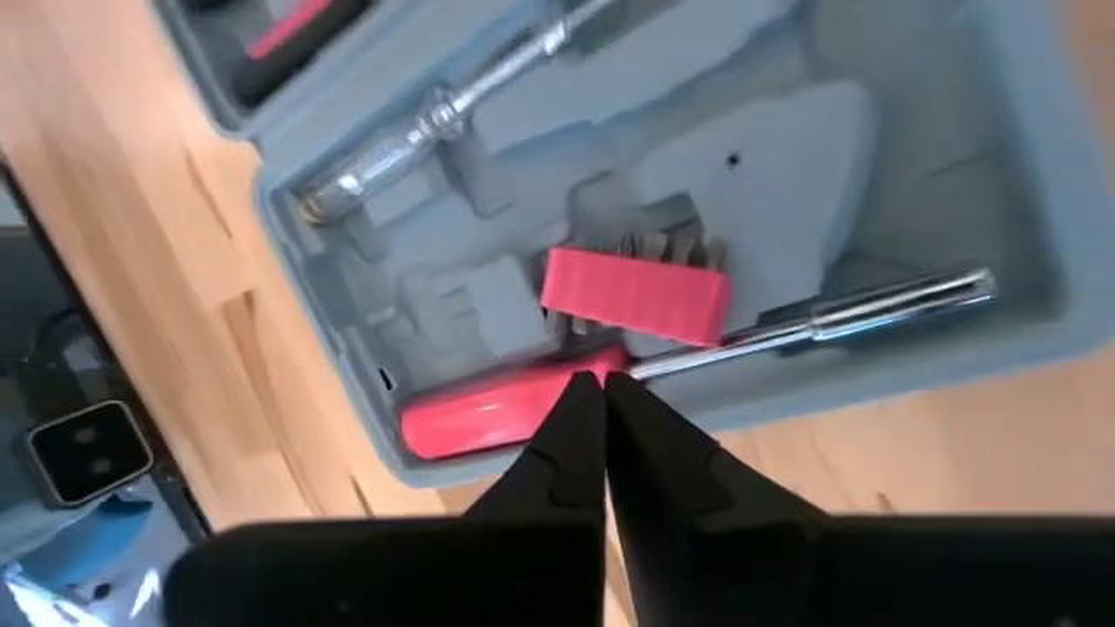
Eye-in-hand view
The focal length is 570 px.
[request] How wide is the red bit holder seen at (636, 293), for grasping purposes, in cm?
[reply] around 1.9 centimetres
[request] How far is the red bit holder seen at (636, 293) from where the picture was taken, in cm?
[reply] around 15.0 centimetres
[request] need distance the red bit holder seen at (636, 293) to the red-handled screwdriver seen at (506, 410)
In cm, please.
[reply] around 6.7 centimetres
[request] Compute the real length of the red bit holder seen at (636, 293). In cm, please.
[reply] around 5.1 centimetres
